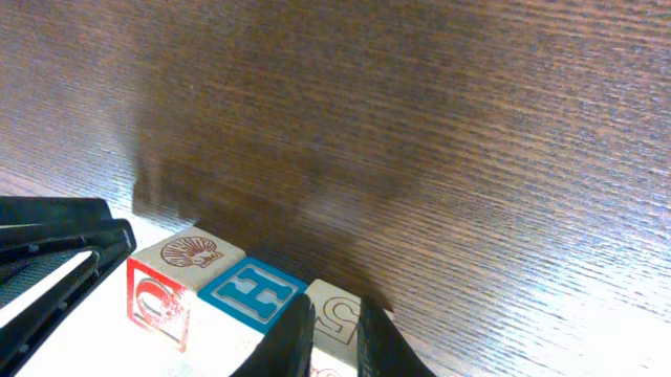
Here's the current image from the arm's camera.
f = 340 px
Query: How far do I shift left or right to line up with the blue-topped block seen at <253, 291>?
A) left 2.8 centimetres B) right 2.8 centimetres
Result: A) left 2.8 centimetres
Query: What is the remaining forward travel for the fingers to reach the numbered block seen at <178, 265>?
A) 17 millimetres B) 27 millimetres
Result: B) 27 millimetres
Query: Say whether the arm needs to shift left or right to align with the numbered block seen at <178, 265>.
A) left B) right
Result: A) left
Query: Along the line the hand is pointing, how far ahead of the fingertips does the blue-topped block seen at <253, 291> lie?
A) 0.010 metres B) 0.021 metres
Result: B) 0.021 metres
